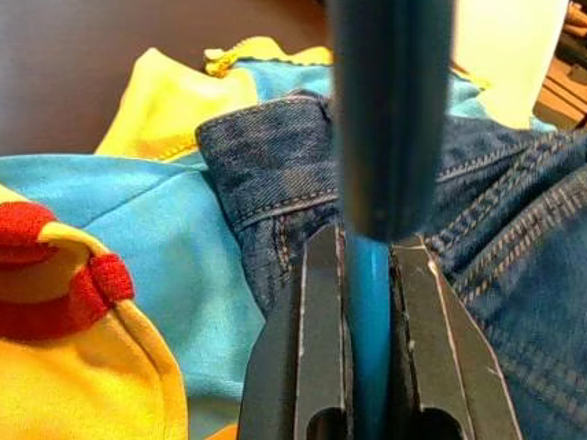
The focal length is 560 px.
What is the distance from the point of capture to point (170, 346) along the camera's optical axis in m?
0.18

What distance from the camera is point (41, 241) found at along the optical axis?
15.4 centimetres

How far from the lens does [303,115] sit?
22.5 centimetres

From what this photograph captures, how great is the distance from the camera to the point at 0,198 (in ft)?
0.51

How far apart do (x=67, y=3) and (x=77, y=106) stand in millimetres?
104

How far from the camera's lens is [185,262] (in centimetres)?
19.9

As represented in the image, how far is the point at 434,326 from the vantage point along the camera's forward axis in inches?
2.95

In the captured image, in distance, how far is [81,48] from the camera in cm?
29.3

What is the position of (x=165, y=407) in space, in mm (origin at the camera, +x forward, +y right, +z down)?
(157, -34, 50)

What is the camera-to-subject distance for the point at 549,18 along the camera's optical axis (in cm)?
95.9

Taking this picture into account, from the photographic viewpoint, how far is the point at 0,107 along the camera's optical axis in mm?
237

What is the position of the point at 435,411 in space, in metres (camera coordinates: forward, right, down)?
(0.066, 0.017, 0.022)

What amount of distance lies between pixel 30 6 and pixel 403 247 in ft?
0.97

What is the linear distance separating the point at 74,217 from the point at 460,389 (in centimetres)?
16.1

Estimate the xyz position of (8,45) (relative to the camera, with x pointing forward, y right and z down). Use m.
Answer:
(0.271, -0.137, -0.084)

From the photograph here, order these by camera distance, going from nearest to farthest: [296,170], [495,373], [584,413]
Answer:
[495,373]
[584,413]
[296,170]

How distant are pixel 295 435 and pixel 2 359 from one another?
4.74 inches

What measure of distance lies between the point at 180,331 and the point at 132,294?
0.02m

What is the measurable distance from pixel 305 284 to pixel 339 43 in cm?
3.9

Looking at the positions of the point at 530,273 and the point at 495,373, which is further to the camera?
the point at 530,273

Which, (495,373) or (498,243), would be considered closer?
(495,373)

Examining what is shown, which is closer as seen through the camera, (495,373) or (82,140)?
(495,373)

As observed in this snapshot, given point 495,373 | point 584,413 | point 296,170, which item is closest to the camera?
point 495,373
